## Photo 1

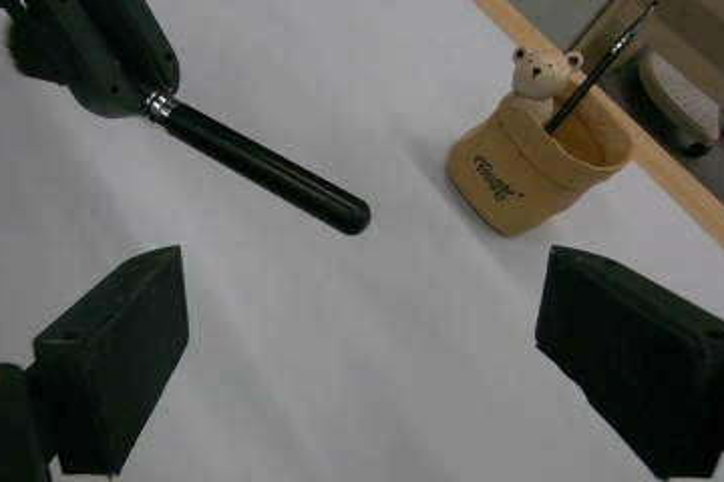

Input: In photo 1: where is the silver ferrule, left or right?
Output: left
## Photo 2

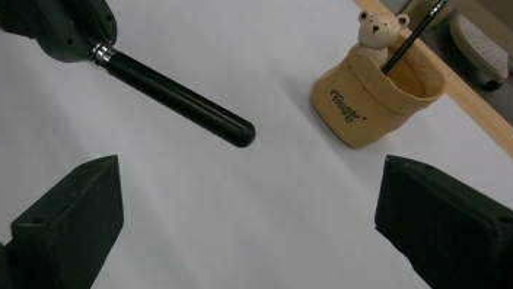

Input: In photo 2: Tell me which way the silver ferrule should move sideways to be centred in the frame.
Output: right
